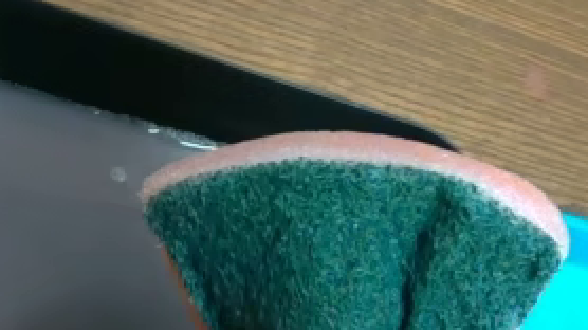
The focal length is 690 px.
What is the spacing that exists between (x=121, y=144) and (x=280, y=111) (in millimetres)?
55

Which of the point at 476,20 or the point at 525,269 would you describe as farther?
the point at 476,20

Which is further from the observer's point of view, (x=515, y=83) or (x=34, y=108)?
(x=515, y=83)

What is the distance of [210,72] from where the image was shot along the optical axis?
0.733 ft

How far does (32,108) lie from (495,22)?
22.0cm

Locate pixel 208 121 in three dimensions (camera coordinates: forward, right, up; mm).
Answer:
(244, -29, 15)

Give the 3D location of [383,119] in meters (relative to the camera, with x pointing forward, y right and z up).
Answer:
(0.235, 0.031, 0.015)

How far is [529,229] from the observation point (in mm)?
89

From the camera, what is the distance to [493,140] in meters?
0.304

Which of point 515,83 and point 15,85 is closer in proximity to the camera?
point 15,85

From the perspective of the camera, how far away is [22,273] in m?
0.209

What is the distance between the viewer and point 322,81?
0.942 feet

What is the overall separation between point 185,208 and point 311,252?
1.9 cm

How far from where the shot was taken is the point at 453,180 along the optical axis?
0.088m

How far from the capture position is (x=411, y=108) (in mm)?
296

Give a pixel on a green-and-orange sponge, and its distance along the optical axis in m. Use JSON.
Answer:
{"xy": [358, 307], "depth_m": 0.085}

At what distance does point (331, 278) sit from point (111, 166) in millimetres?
163

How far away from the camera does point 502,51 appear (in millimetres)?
332
